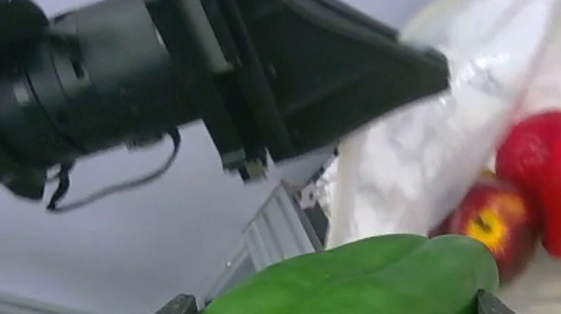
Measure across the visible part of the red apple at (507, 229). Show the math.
Actual size: about 5.9 cm
Opposite edges: (464, 197), (532, 248)
Size in the image = sqrt((532 - 464)^2 + (248 - 197)^2) = 85 px
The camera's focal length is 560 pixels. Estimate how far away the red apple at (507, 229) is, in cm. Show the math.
Depth = focal length * actual size / size in the image = 560 * 5.9 / 85 = 38.9 cm
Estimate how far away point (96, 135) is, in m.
0.22
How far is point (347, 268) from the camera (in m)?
0.14
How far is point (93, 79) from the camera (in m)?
0.20
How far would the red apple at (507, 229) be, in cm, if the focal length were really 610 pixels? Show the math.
Depth = focal length * actual size / size in the image = 610 * 5.9 / 85 = 42.3 cm
